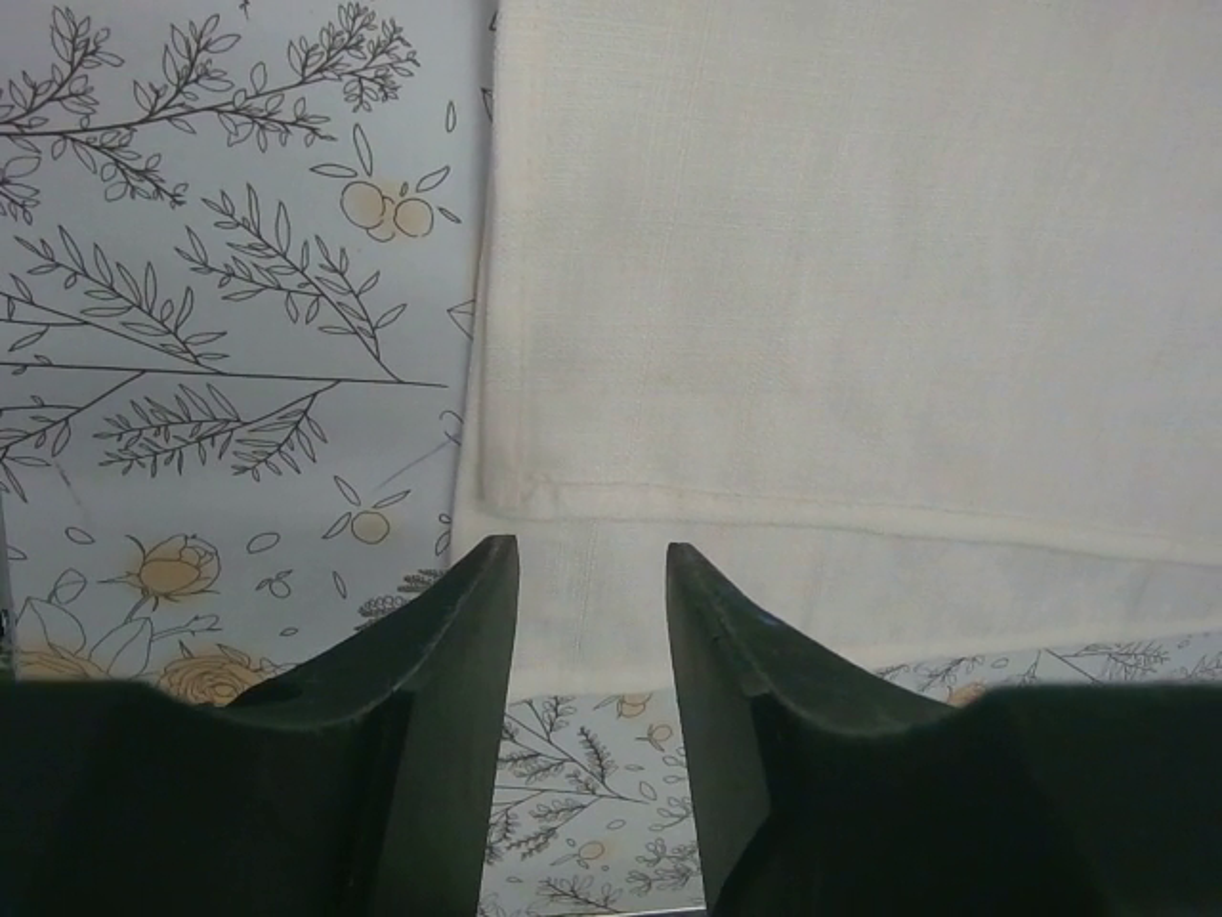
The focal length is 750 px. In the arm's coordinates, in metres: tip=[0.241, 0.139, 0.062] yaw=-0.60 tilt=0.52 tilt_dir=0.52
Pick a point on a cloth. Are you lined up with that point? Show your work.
Cloth: pixel (854, 316)
Going straight down, the gripper lands at: (546, 463)
Error right in the image ≈ 0.081 m
Error up in the image ≈ 0.035 m
Image right, in the arm's axes = (cos(yaw), sin(yaw)) = (cos(-0.60), sin(-0.60)) = (0.825, -0.565)
Image up, in the arm's axes = (-sin(yaw), cos(yaw)) = (0.565, 0.825)
Move = error right × image right + error up × image up = 0.081 × (0.825, -0.565) + 0.035 × (0.565, 0.825) = (0.087, -0.017) m
Target = tip + move = (0.241, 0.139) + (0.087, -0.017) = (0.328, 0.122) m
Length of the move = √(0.087² + (-0.017)²) = 0.089 m
Lined up (within 0.02 m)? 0.089 ≥ 0.02, so no
